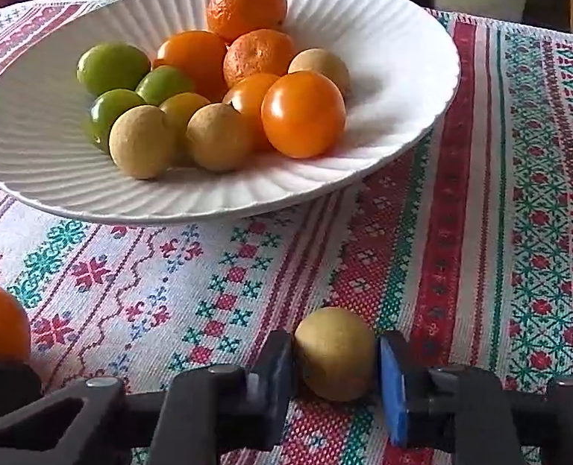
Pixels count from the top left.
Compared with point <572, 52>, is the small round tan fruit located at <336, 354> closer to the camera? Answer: Yep
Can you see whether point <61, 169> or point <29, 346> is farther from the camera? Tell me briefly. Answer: Point <61, 169> is farther.
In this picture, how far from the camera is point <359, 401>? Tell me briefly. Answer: The depth is 15.5 centimetres.
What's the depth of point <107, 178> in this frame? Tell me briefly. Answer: The depth is 19.7 centimetres.
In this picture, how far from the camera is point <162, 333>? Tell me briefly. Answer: 17.5 centimetres from the camera.
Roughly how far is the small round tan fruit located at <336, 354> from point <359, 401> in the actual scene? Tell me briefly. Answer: Around 3.0 centimetres.
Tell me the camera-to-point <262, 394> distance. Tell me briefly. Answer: 9.9 centimetres, roughly.
